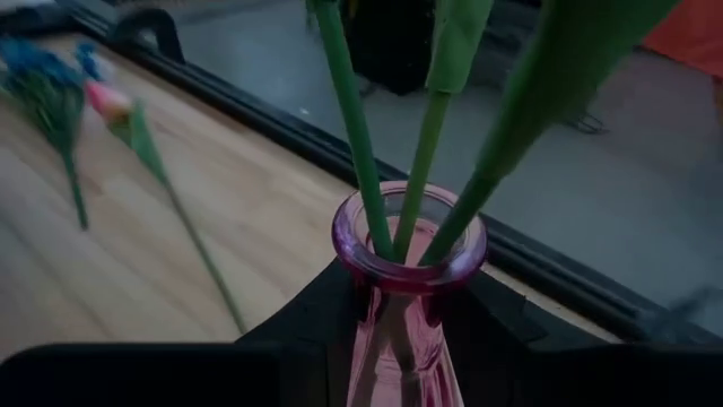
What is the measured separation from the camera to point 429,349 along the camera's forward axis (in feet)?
0.32

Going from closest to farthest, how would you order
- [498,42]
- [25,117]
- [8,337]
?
[8,337] → [25,117] → [498,42]

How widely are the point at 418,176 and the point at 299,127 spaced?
0.33 m

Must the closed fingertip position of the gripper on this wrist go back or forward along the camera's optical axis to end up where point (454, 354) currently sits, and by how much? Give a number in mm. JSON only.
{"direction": "back", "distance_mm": 20}

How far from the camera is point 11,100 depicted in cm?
37.8

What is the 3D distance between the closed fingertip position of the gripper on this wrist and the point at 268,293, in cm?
18.8

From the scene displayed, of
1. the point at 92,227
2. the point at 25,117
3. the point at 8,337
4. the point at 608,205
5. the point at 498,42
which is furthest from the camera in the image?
the point at 498,42

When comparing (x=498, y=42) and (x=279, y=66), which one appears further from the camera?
(x=498, y=42)

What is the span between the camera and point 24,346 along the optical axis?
22.3 cm

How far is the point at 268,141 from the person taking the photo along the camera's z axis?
404mm

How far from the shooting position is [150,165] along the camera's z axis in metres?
0.34

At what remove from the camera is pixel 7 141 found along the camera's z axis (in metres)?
0.34

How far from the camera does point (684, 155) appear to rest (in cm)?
220.4

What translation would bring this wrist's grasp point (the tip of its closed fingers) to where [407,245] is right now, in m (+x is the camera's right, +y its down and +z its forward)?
(0.000, -0.009, -0.021)

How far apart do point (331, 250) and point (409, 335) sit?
22.1 cm

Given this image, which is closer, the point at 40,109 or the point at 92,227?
the point at 92,227

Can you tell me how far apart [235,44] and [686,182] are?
111.29 inches

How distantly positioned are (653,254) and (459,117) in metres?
1.16

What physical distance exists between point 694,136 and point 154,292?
3211mm

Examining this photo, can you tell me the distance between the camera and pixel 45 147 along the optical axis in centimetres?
34.8

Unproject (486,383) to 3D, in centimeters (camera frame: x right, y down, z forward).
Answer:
(2.4, 3.5, 7.2)

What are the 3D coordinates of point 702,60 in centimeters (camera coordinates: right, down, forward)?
(299.2, -128.7, 324.4)

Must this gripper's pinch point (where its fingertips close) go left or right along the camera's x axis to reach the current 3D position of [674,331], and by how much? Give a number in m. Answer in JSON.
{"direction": "right", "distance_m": 0.220}

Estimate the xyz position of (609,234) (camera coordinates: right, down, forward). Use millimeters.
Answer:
(1070, 127, 1598)

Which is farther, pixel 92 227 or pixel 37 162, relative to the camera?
pixel 37 162

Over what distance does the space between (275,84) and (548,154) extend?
159.5cm

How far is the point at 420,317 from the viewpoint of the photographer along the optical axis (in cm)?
8.8
